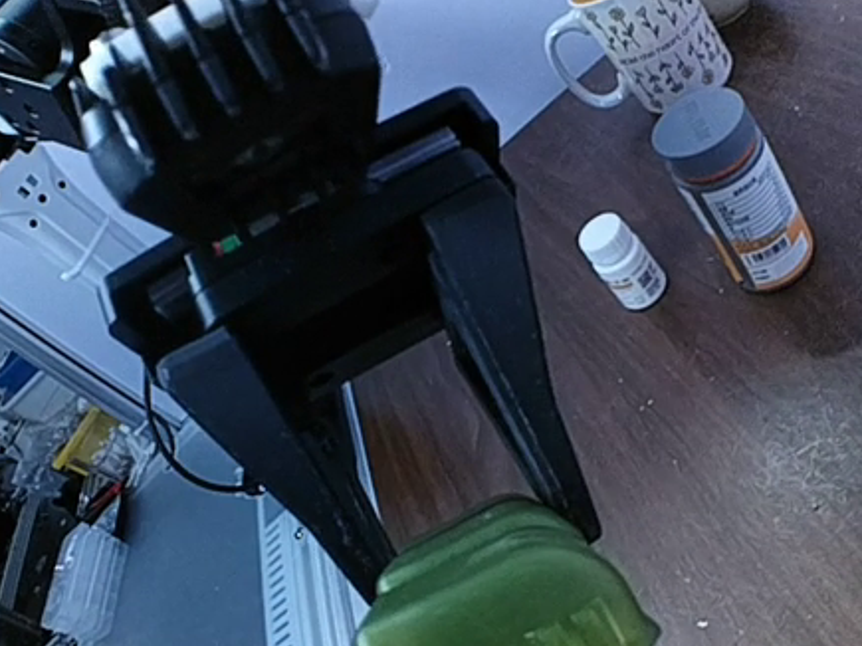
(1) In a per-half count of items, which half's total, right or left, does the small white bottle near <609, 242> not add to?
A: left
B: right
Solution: A
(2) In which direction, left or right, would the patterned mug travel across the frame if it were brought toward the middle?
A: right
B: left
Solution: B
